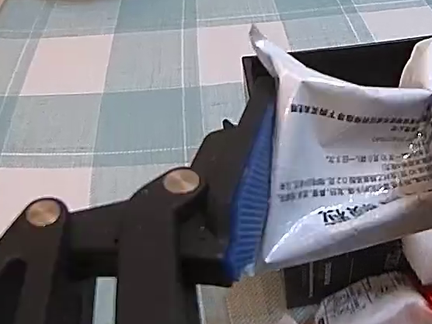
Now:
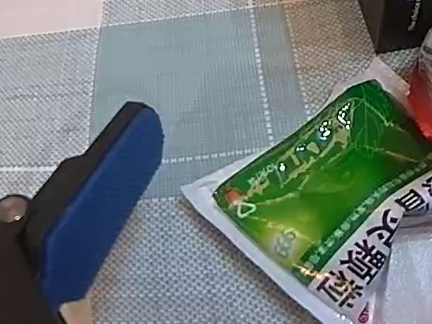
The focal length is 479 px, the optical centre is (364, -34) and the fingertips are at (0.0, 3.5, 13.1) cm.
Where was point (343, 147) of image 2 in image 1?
out of view
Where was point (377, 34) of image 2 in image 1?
[286, 297]
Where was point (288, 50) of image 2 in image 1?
[224, 307]
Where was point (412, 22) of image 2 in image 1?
[310, 293]
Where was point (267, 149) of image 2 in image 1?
out of view
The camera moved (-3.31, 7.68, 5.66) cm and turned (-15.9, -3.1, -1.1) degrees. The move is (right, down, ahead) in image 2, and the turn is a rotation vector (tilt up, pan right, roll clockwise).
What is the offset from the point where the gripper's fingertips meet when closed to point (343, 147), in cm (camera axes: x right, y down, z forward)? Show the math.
Match in image 1: out of view, so can't triangulate
Estimated depth ≈ 13.2 cm
Right of the camera ≈ -0.6 cm
Down from the camera ≈ 5.2 cm
From the fingertips = (right, down, depth) - fingertips = (-0.6, 5.2, 13.2) - (0.0, 3.5, 13.1) = (-0.6, 1.7, 0.1) cm
Between the fingers? maybe
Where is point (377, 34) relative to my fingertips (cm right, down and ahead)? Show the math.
Match in image 1: (286, 297)
Lens distortion: too large to triangulate
Estimated depth ≈ 16.6 cm
Right of the camera = (x - centre x) * depth / focal length = (377 - 364) * 16.6 / 479 = 0.5 cm
Down from the camera = (y - centre y) * depth / focal length = (34 - (-34)) * 16.6 / 479 = 2.4 cm
From the fingertips = (right, down, depth) - fingertips = (0.5, 2.4, 16.6) - (0.0, 3.5, 13.1) = (0.5, -1.1, 3.5) cm
Between the fingers? no
